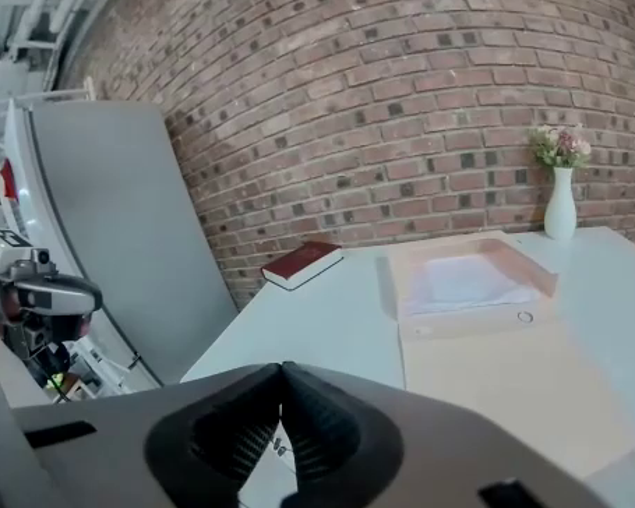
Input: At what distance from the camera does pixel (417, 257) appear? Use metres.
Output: 0.540
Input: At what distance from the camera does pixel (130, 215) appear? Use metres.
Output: 0.531
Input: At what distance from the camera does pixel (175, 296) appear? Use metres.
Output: 0.673
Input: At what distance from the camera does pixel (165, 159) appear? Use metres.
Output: 0.675
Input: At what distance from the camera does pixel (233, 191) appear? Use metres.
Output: 0.801
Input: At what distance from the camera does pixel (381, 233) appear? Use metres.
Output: 0.734
